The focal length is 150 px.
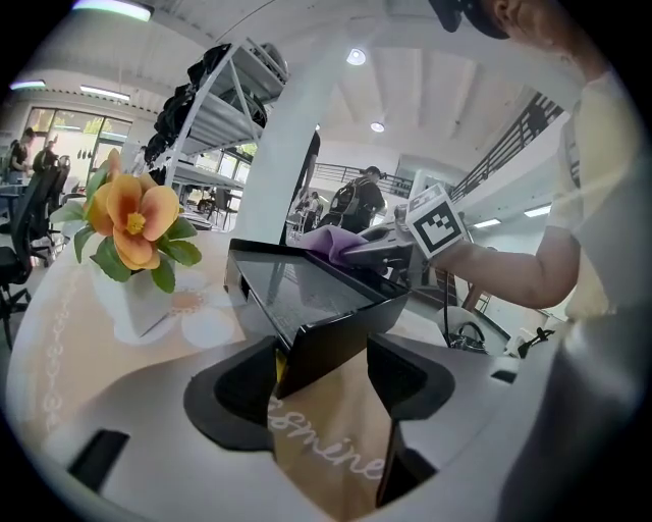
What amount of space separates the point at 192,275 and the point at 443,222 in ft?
1.271

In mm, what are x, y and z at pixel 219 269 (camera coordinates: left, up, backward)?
(205, -17, -273)

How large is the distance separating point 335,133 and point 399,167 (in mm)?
2272

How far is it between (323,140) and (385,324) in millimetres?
5711

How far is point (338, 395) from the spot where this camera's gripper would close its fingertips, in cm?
7.3

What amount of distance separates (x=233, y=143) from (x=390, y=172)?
4338mm

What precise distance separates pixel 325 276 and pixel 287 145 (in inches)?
37.62

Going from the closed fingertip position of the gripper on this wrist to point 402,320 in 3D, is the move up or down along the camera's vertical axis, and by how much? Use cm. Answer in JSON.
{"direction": "down", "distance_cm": 8.4}

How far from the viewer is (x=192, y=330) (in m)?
0.125

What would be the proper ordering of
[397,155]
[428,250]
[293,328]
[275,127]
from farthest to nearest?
[397,155] > [275,127] > [428,250] > [293,328]

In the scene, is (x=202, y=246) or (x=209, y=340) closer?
(x=209, y=340)

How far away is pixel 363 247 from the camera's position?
0.250 meters

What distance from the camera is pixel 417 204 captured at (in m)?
0.190

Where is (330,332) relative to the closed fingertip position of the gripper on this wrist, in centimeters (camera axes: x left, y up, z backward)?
(0.2, 0.2, 0.6)

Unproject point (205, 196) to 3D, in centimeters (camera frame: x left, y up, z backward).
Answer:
(329.3, 181.6, -351.4)

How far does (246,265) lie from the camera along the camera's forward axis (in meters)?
0.184

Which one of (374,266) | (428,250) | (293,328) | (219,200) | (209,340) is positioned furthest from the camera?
(219,200)

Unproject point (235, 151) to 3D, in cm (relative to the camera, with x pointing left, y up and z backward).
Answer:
(260.4, 328.7, -367.6)

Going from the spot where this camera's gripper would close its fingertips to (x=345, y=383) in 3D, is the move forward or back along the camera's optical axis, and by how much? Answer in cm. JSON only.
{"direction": "forward", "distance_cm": 2.1}

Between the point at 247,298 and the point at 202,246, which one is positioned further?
the point at 202,246

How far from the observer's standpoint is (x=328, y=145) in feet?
14.061

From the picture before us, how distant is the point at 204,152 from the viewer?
4.466 feet

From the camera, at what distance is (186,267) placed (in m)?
0.235

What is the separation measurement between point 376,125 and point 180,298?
5516 millimetres

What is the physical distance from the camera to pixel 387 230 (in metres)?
0.254

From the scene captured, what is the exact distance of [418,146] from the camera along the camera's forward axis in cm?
338.3

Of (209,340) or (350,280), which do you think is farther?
(350,280)
